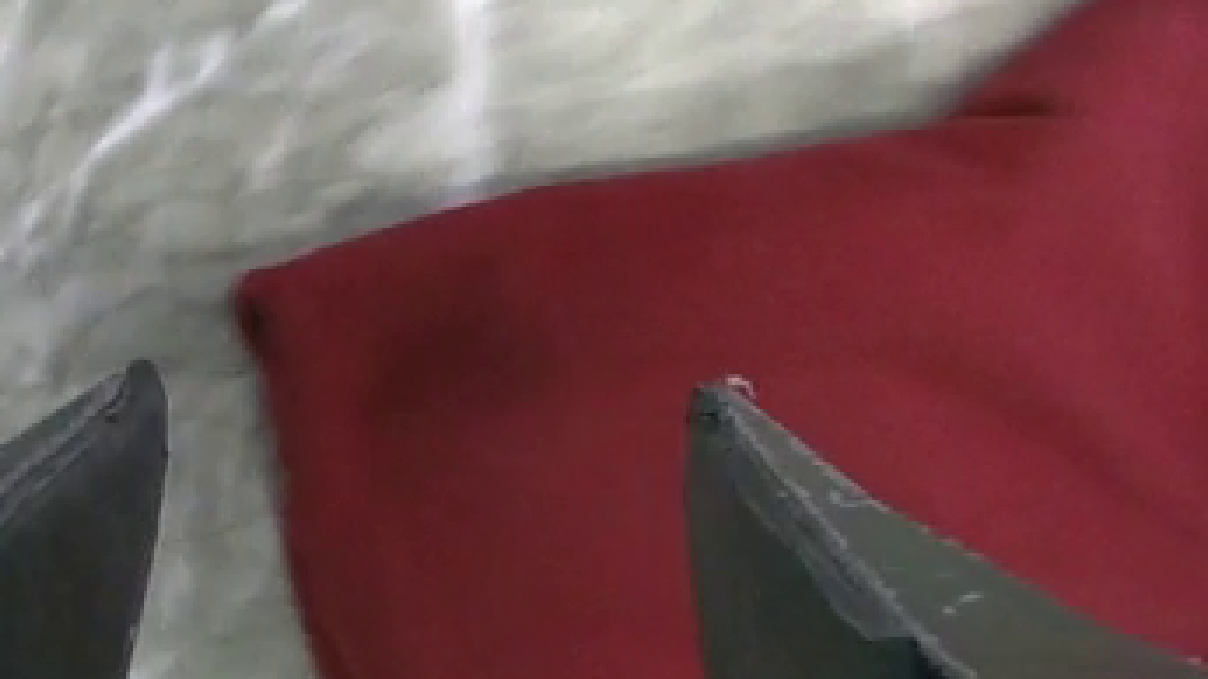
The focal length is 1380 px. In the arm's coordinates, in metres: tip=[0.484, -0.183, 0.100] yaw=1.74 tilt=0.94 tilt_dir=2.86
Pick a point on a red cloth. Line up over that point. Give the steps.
Red cloth: at (1020, 309)
Going straight down, the gripper lands at: (193, 331)
Gap right in the image ~ 0.167 m
Gap up in the image ~ -0.003 m
Image right, in the arm's axes = (cos(yaw), sin(yaw)) = (cos(1.74), sin(1.74)) = (-0.168, 0.986)
Image up, in the arm's axes = (-sin(yaw), cos(yaw)) = (-0.986, -0.168)
Move = gap right * image right + gap up * image up = 0.167 * (-0.168, 0.986) + (-0.003) * (-0.986, -0.168) = (-0.025, 0.165) m
Target = tip + move = (0.484, -0.183) + (-0.025, 0.165) = (0.459, -0.018) m
Distance to move = sqrt((-0.025)**2 + 0.165**2) = 0.167 m
Already lined up (within 0.02 m)? 0.167 >= 0.02, so no
